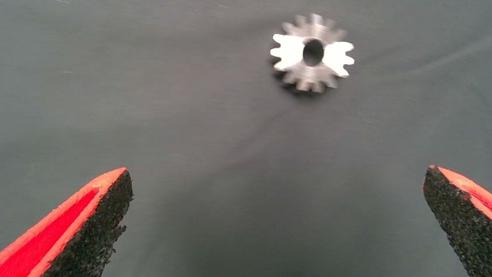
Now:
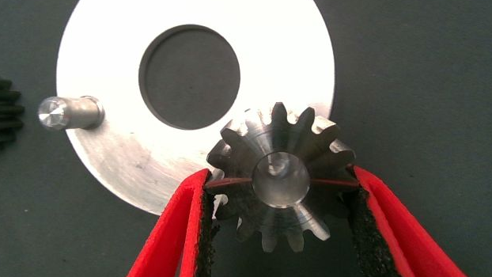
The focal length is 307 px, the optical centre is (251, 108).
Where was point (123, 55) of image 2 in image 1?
out of view
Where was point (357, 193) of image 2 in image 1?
on the gripper
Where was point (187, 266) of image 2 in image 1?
on the gripper
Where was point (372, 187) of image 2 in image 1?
on the gripper
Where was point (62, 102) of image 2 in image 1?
out of view
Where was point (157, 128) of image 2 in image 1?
out of view
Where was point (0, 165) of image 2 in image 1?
out of view
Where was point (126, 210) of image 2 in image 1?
out of view
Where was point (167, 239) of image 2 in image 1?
on the gripper
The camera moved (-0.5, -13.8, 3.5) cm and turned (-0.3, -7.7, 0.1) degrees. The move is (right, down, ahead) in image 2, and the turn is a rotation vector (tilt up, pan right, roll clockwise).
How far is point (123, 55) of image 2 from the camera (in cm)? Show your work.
In image 1: out of view, so can't triangulate
Estimated depth: about 14.6 cm
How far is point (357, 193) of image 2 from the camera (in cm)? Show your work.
In image 1: it moves with the camera, so can't triangulate
Estimated depth: about 8.1 cm
